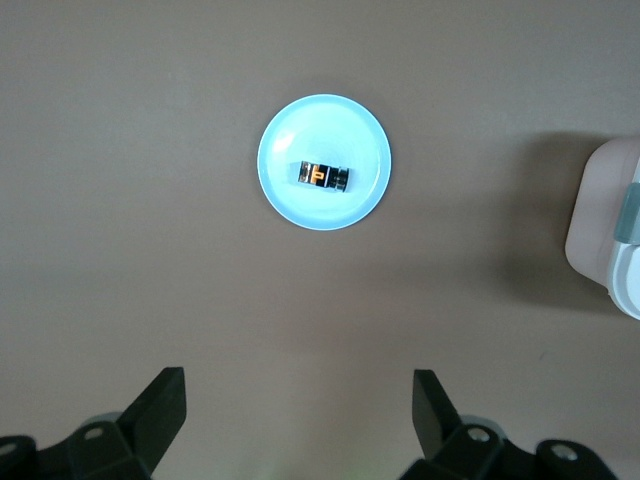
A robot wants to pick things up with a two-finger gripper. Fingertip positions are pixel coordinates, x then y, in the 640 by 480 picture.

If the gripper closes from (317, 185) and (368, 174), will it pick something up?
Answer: No

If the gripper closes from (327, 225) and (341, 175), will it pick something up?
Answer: No

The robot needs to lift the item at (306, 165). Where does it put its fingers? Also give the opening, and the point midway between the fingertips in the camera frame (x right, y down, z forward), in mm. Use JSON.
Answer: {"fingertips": [[320, 192], [327, 158]], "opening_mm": 50, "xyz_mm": [1, -98, 551]}

